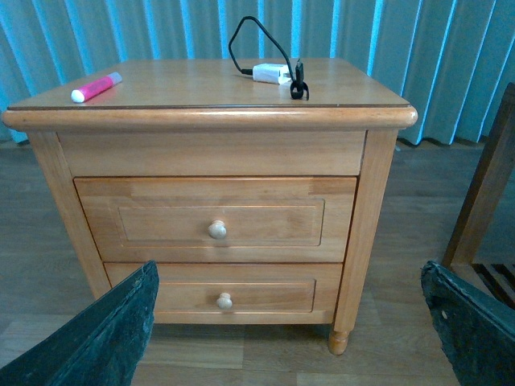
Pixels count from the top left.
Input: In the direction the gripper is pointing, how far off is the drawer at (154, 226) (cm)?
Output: Roughly 30cm.
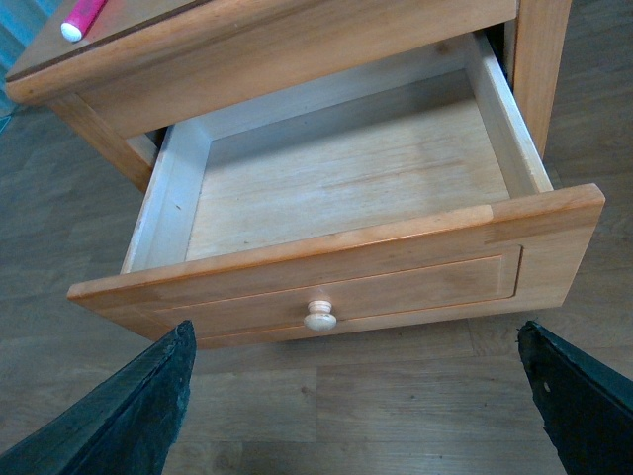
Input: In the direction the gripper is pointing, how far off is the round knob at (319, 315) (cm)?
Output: Roughly 15cm.
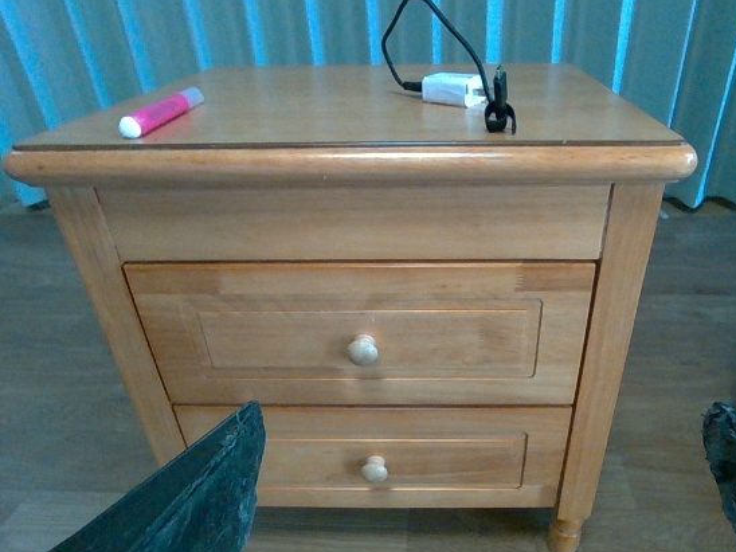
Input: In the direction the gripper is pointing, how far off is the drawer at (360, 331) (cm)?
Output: Roughly 29cm.
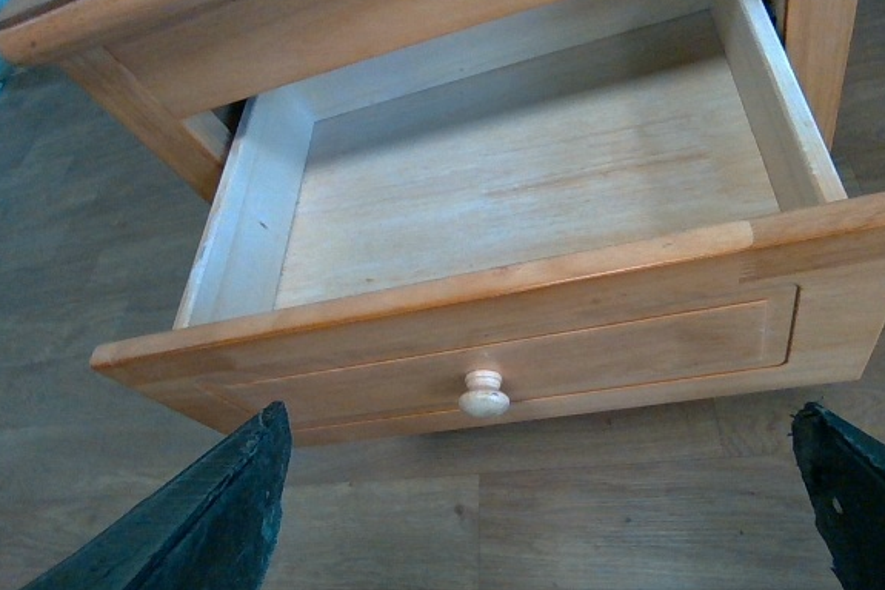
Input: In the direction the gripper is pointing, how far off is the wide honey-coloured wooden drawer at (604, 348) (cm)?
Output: Roughly 15cm.
